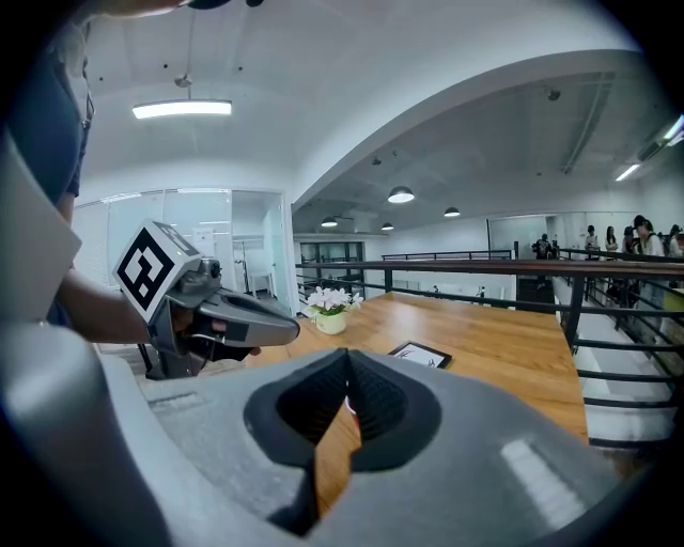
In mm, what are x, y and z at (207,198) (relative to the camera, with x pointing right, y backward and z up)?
(-2238, -2045, 1164)

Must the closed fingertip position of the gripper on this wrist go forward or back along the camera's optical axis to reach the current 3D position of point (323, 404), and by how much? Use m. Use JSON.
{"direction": "back", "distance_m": 0.029}

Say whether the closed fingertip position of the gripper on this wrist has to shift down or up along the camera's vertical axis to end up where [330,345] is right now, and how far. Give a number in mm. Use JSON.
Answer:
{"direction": "down", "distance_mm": 215}

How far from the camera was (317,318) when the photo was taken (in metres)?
0.641

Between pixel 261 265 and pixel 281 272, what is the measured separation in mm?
1547

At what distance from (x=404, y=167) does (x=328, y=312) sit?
4183 mm

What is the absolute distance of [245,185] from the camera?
235.0 cm

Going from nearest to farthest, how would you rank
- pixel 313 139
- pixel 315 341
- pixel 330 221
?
pixel 315 341 → pixel 313 139 → pixel 330 221

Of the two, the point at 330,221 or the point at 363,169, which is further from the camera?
the point at 330,221

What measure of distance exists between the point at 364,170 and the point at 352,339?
4.073 meters

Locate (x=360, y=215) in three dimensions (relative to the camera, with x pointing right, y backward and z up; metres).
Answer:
(0.562, -5.707, 1.977)

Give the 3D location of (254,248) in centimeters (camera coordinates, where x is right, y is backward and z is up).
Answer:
(-250.6, -413.5, 58.7)

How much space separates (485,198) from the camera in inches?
153.03

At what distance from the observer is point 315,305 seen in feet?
1.930

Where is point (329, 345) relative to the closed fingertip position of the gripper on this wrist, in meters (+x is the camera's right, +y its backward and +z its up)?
(-0.048, -0.430, -0.215)

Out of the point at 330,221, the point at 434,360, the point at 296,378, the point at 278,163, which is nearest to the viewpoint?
the point at 296,378

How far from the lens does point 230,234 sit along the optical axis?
7.577 ft

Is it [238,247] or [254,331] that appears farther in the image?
[238,247]

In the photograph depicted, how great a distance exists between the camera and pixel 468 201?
4297 millimetres

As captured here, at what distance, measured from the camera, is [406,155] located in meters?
3.002

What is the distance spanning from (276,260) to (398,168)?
3613 millimetres

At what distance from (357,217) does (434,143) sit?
347.1 centimetres

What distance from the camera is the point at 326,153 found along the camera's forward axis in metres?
1.839

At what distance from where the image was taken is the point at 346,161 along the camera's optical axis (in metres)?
1.636

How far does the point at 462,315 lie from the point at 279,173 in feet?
11.083

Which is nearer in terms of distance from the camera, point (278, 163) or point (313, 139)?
point (313, 139)

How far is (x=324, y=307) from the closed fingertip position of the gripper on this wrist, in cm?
47.7
